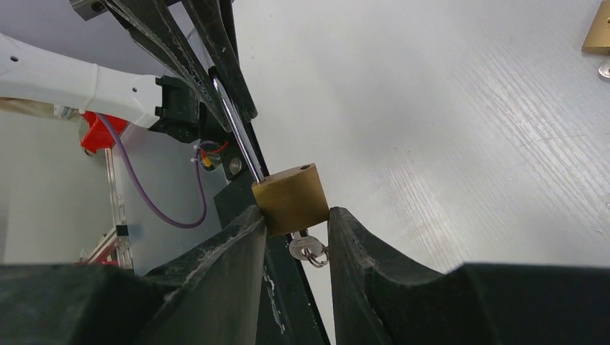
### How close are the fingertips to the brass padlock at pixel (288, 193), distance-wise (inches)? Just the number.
0.6

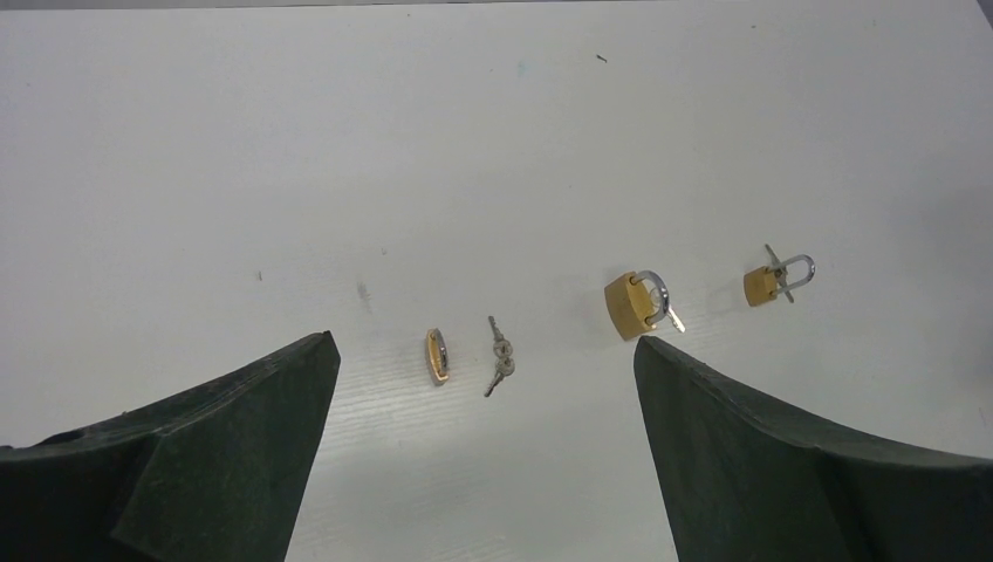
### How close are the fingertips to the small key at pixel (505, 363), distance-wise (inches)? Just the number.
9.6

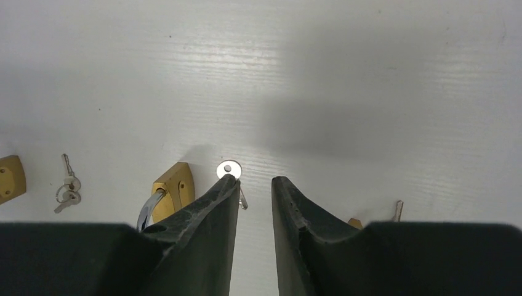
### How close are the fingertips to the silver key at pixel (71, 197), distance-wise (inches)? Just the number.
7.4

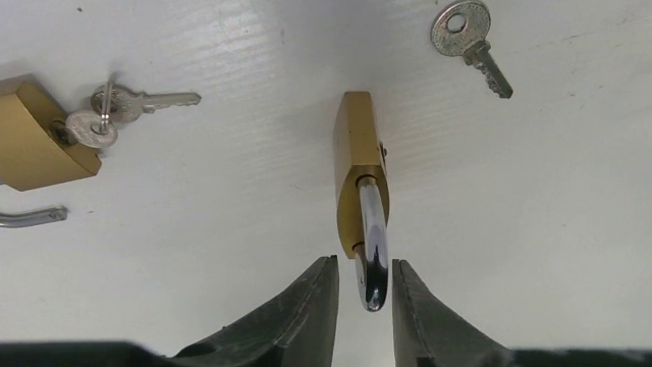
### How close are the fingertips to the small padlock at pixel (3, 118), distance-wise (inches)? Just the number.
4.8

